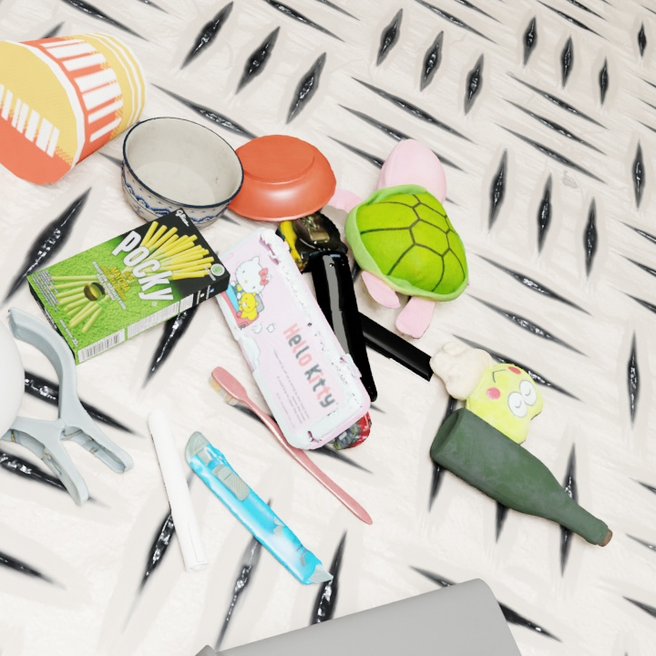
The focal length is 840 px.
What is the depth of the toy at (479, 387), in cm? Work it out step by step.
Edge pixels: (438, 350), (535, 417)
Physical size ≈ 11.3 cm
Size in the image = √((535 − 438)² + (417 − 350)²) = 118 px
Distance from the camera = focal length × physical size / size in the image = 840 × 11.3 / 118 = 80.4 cm
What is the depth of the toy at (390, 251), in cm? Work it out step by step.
Edge pixels: (392, 149), (457, 298)
Physical size ≈ 16.6 cm
Size in the image = √((457 − 392)² + (298 − 149)²) = 163 px
Distance from the camera = focal length × physical size / size in the image = 840 × 16.6 / 163 = 85.5 cm
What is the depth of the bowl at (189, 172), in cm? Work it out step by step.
Edge pixels: (120, 176), (243, 175)
Physical size ≈ 11.7 cm
Size in the image = √((243 − 120)² + (176 − 175)²) = 123 px
Distance from the camera = focal length × physical size / size in the image = 840 × 11.7 / 123 = 79.9 cm
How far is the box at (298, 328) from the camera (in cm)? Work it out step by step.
Edge pixels: (233, 246), (340, 434)
Physical size ≈ 18.6 cm
Size in the image = √((340 − 233)² + (434 − 246)²) = 216 px
Distance from the camera = focal length × physical size / size in the image = 840 × 18.6 / 216 = 72.3 cm
